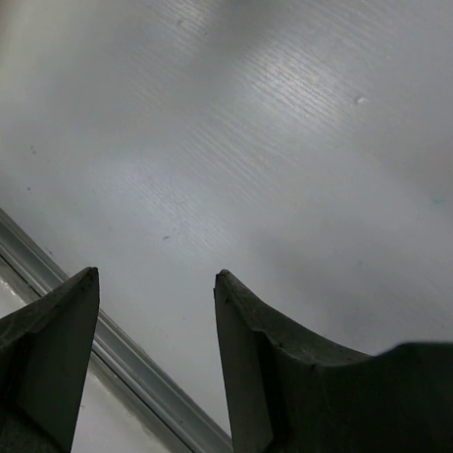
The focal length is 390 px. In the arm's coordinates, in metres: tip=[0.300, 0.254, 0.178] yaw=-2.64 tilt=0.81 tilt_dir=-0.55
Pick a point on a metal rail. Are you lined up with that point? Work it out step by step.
Metal rail: at (145, 387)
Where the gripper would land if it went straight down: (262, 217)
Offset right in the image ≈ -0.109 m
Offset up in the image ≈ -0.180 m
Image right, in the arm's axes = (cos(yaw), sin(yaw)) = (cos(-2.64), sin(-2.64)) = (-0.877, -0.481)
Image up, in the arm's axes = (-sin(yaw), cos(yaw)) = (0.481, -0.877)
Move = offset right × image right + offset up × image up = -0.109 × (-0.877, -0.481) + (-0.180) × (0.481, -0.877) = (0.009, 0.210) m
Target = tip + move = (0.300, 0.254) + (0.009, 0.210) = (0.309, 0.464) m
Distance to move = √(0.009² + 0.210²) = 0.210 m
Lined up (within 0.02 m)? 0.210 ≥ 0.02, so no
